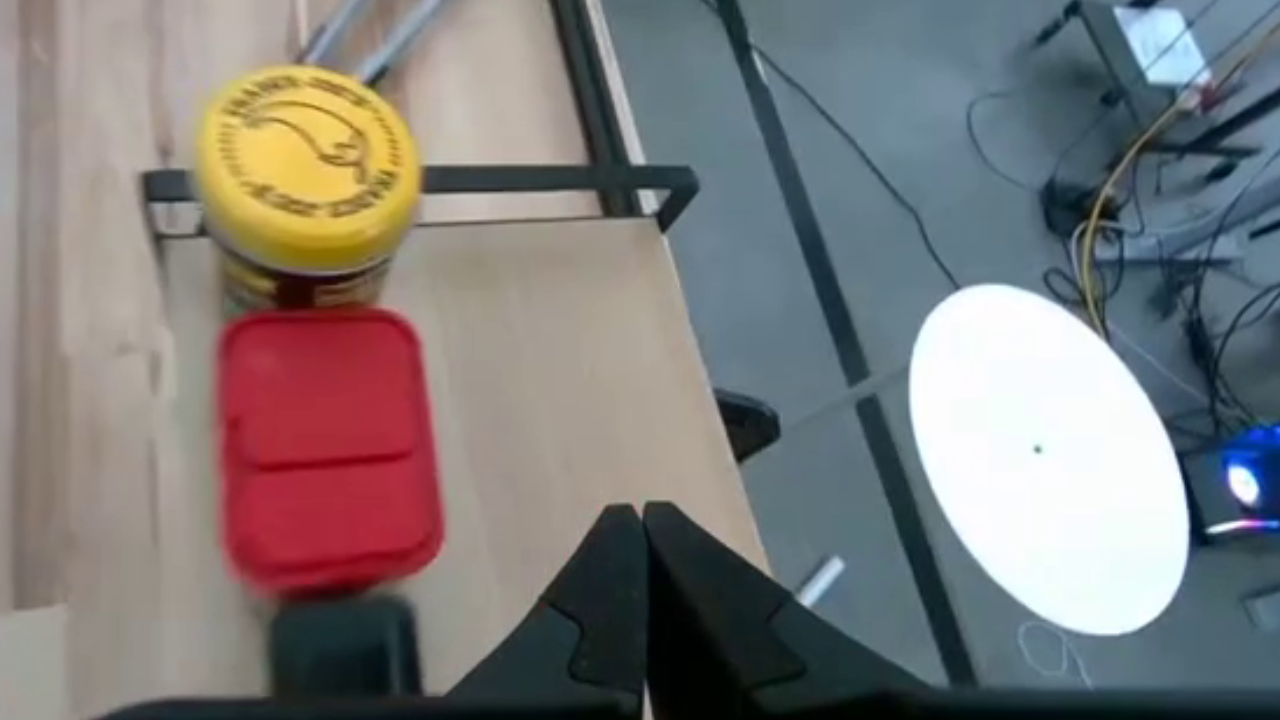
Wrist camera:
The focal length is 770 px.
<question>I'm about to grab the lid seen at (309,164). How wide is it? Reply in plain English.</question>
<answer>A gripper closing on the lid seen at (309,164) needs an opening of about 4.7 cm.</answer>
